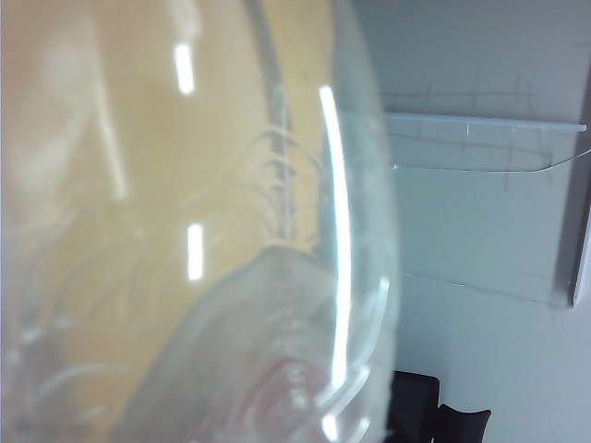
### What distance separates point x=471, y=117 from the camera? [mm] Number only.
1593

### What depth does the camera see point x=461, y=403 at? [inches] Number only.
65.3

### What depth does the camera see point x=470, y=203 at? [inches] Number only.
63.3

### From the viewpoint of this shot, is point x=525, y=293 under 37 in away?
No

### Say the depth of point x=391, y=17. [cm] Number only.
166.2

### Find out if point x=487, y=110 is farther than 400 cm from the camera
No

